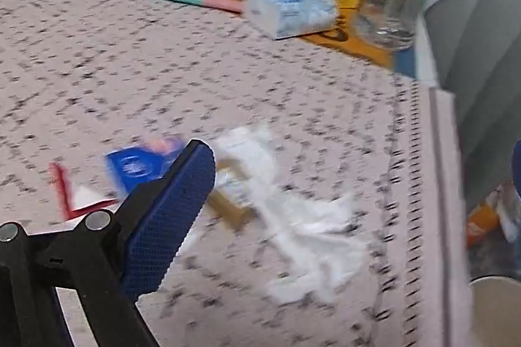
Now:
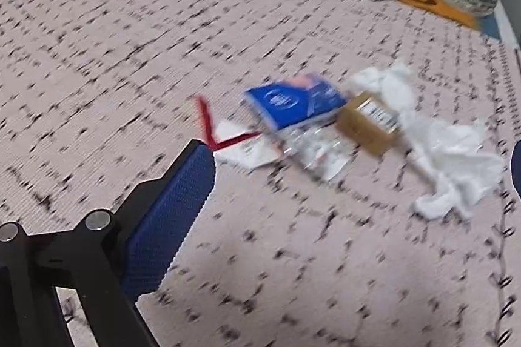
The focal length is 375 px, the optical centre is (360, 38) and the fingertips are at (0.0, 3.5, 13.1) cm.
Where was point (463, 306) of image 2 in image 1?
out of view
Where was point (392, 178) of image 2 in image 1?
[250, 255]
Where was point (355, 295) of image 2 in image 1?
out of view
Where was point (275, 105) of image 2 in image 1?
[128, 172]
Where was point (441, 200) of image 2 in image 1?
[300, 282]
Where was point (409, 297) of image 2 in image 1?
out of view
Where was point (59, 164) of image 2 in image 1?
out of view
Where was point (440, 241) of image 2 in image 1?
[295, 327]
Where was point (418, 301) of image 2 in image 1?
out of view
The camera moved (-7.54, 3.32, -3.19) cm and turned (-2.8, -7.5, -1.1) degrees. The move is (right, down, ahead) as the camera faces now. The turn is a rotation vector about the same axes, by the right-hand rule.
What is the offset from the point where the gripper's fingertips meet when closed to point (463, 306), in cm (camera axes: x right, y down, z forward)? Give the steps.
Match in image 1: out of view, so can't triangulate
Depth by eye ~ 18.4 cm
Right of the camera ~ 6.5 cm
Down from the camera ~ 16.9 cm
From the fingertips = (right, down, depth) - fingertips = (6.5, 16.9, 18.4) - (0.0, 3.5, 13.1) = (6.5, 13.4, 5.3) cm
Between the fingers? no
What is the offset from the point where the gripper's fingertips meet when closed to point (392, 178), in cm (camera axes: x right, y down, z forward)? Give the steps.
Match in image 1: (250, 255)
Lens distortion: too large to triangulate
Depth by eye ~ 27.3 cm
Right of the camera ~ 2.5 cm
Down from the camera ~ 10.9 cm
From the fingertips = (right, down, depth) - fingertips = (2.5, 10.9, 27.3) - (0.0, 3.5, 13.1) = (2.5, 7.4, 14.2) cm
Between the fingers? no
